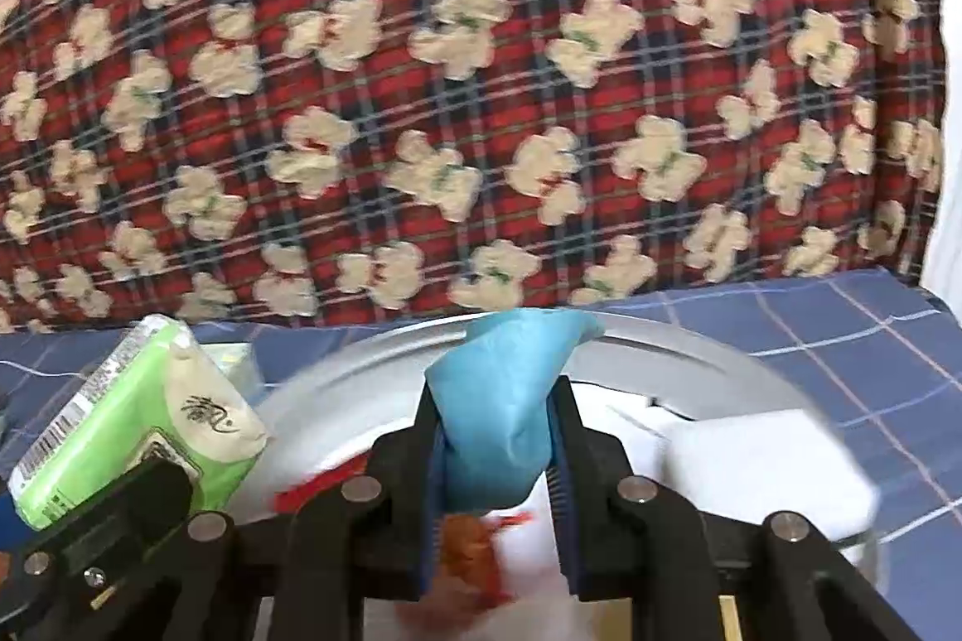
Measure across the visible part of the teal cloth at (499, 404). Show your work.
True span ≈ 2.7 cm
Edge pixels: (425, 375), (548, 423)
Span in pixels = √((548 - 425)² + (423 - 375)²) = 132 px
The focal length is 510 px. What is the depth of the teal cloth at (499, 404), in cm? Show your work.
Depth = focal length × true span / span in pixels = 510 × 2.7 / 132 = 10.4 cm
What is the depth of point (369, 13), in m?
0.337
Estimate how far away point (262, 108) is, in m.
0.354
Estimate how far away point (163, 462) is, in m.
0.095
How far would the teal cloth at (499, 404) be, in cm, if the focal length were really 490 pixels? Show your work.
Depth = focal length × true span / span in pixels = 490 × 2.7 / 132 = 10.0 cm
